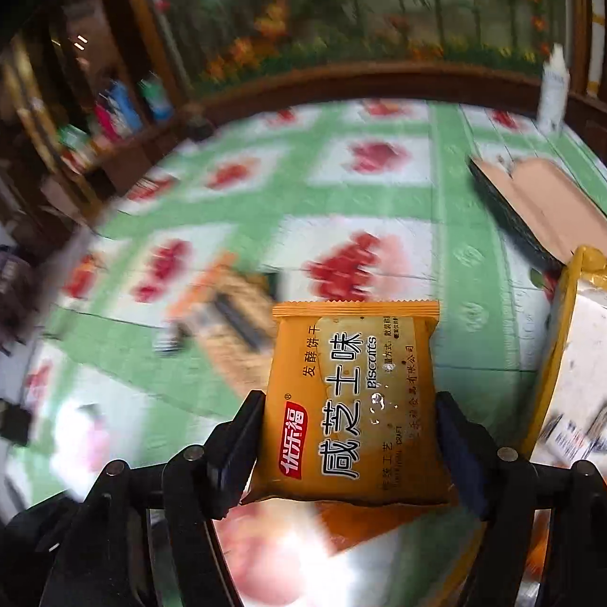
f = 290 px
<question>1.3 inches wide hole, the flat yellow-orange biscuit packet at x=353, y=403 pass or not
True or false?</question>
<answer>false</answer>
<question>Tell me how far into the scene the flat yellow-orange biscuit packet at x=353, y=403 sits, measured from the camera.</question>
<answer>10.8 centimetres</answer>
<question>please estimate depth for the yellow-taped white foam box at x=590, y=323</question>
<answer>16.2 centimetres</answer>
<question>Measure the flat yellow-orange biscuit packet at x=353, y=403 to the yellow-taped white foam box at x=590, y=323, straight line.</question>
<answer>18.9 centimetres</answer>
